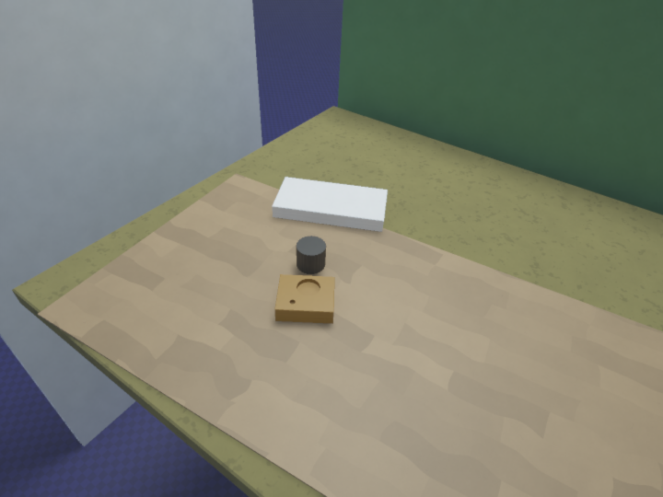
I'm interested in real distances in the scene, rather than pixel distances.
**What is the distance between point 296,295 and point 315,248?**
70 mm

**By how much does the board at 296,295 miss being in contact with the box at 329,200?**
119 mm

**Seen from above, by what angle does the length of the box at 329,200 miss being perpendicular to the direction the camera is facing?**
9 deg

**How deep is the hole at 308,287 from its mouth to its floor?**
6 mm

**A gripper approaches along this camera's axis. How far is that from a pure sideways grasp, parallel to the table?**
42 deg

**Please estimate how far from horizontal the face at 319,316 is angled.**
89 deg

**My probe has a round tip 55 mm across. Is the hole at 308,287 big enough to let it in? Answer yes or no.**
No

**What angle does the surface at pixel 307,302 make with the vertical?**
90 deg

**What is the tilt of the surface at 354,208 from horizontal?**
0 deg

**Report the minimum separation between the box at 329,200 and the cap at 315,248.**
65 mm

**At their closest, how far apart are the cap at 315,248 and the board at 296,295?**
21 mm

